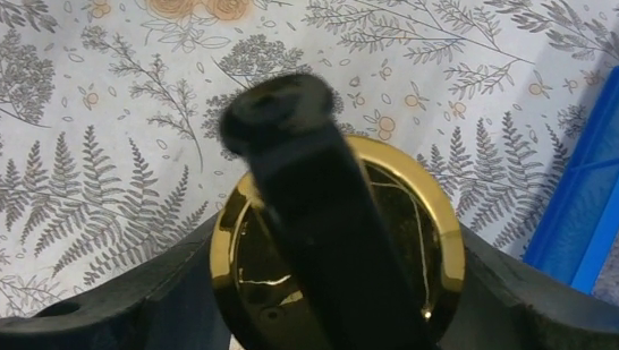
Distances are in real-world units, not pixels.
How far apart, point to point, are point (x=56, y=70) and point (x=215, y=37)?
Around 4.4 inches, point to point.
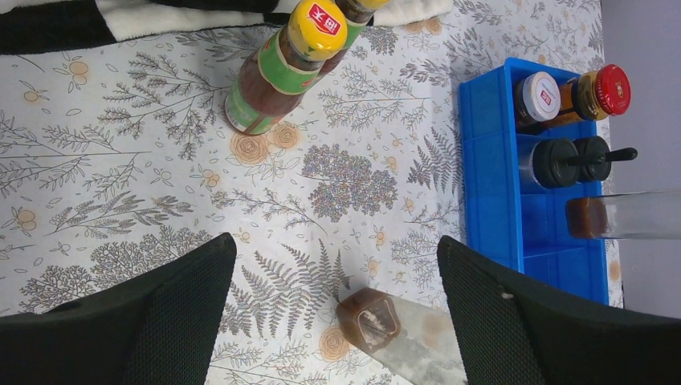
How far apart, point to point, are point (x=175, y=40) and point (x=6, y=184)?
Around 7.3 inches, point to point.
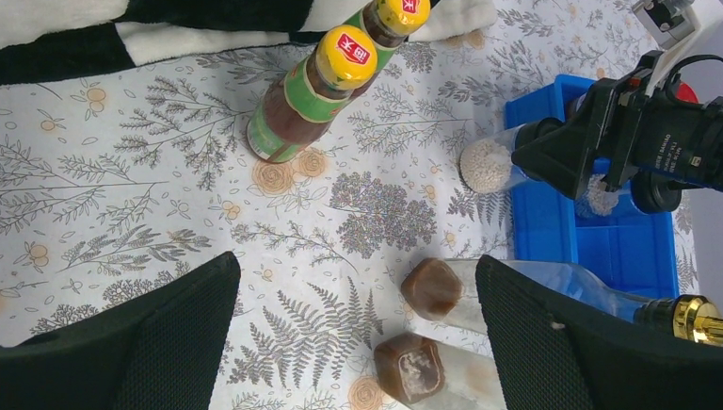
How far apart, point to point, are point (x=351, y=356) and point (x=107, y=328)?
Around 13.7 inches, point to point.
